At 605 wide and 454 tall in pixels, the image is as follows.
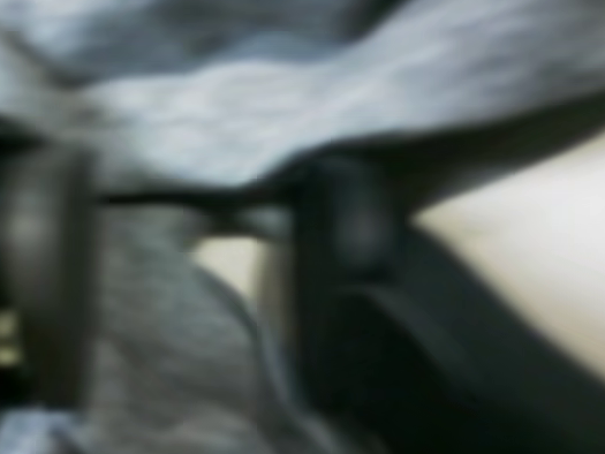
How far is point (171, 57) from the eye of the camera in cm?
10.4

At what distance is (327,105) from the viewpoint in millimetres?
100

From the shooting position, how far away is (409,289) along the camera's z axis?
8.2cm

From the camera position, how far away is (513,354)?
71 mm

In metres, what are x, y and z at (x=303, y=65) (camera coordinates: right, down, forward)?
(0.000, -0.026, 0.104)

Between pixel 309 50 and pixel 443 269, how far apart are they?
0.04m

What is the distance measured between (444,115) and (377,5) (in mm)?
21

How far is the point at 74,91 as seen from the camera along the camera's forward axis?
105mm

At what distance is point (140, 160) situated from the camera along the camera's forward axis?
3.97 inches

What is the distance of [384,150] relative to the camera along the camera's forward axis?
10.1 cm

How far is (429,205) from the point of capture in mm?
107

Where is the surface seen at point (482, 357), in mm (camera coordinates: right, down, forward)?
(18, 14, 71)

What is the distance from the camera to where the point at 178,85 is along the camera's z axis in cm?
10.4

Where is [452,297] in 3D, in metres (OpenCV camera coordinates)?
(0.017, 0.008, 0.080)
